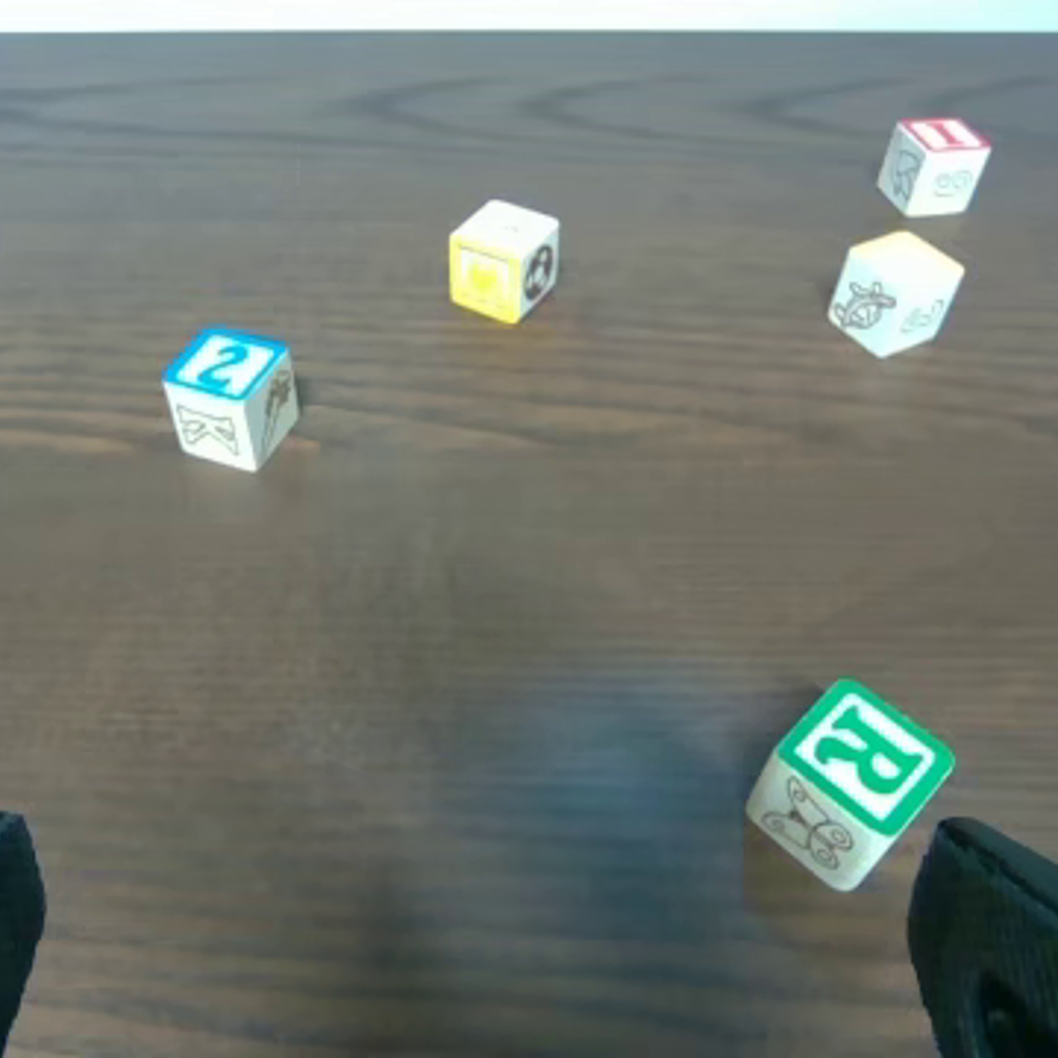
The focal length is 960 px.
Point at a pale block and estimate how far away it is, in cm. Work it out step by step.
Location: (230, 383)
Endpoints: (232, 333), (232, 465)
Span in the image = 465 - 333 = 132 px
True span ≈ 4.1 cm
Distance = focal length * true span / span in the image = 960 * 4.1 / 132 = 29.8 cm
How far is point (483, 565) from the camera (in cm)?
28.1
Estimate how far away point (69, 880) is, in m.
0.22
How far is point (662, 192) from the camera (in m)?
0.43
